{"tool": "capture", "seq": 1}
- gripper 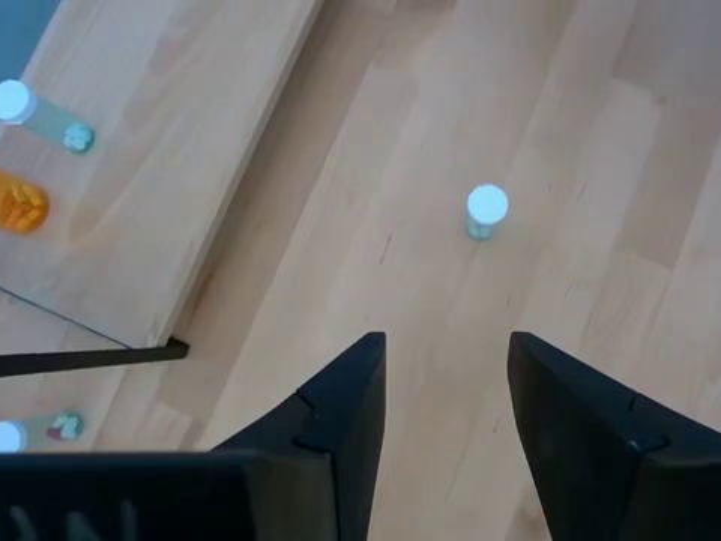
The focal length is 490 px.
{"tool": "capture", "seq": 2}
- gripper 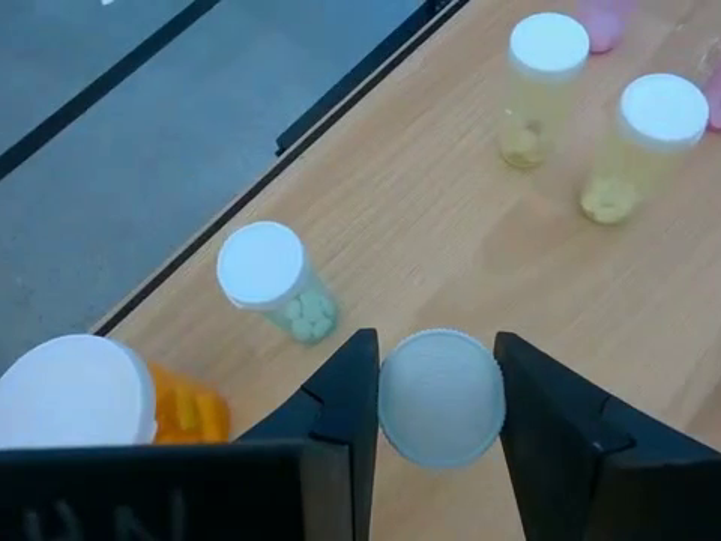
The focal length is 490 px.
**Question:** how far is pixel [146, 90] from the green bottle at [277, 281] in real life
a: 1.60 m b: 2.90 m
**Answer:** a: 1.60 m

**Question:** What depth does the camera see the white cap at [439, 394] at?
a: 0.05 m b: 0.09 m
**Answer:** b: 0.09 m

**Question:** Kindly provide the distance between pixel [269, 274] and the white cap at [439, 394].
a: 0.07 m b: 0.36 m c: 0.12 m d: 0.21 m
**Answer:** a: 0.07 m

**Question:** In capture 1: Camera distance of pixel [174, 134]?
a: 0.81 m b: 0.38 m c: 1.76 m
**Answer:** b: 0.38 m

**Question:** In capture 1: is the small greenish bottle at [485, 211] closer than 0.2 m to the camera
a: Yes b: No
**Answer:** b: No

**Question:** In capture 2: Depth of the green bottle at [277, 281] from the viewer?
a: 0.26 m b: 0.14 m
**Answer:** b: 0.14 m

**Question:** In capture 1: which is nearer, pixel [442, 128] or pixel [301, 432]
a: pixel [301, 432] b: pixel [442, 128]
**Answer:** a: pixel [301, 432]

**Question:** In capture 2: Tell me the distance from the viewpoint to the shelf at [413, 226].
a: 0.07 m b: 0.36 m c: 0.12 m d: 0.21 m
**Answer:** d: 0.21 m

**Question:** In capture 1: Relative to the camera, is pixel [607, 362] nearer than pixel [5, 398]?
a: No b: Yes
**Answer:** b: Yes

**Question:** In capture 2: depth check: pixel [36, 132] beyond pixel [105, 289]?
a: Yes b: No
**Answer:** a: Yes

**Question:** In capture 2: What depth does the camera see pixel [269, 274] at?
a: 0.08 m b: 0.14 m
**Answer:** b: 0.14 m

